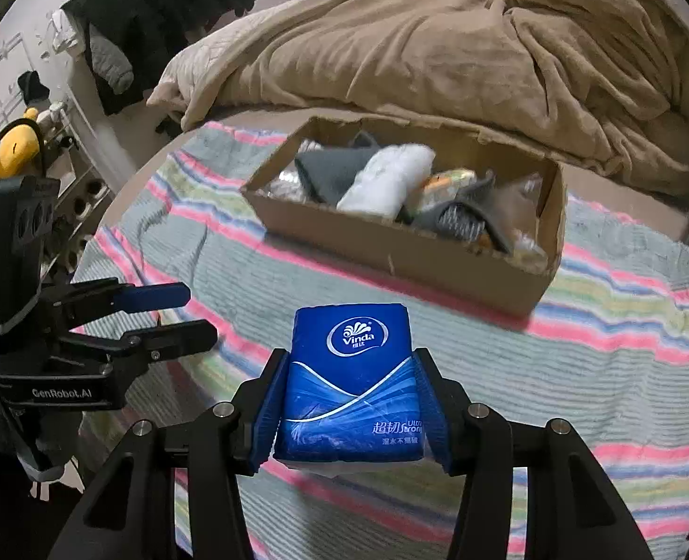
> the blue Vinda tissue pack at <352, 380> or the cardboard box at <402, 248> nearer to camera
The blue Vinda tissue pack.
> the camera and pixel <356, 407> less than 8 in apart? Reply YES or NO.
YES.
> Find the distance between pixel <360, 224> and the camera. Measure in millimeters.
~186 mm.
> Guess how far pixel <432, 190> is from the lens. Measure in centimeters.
~21.2 cm.
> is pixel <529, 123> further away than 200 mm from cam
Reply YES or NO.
YES.
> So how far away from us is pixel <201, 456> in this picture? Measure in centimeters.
~5.8 cm.
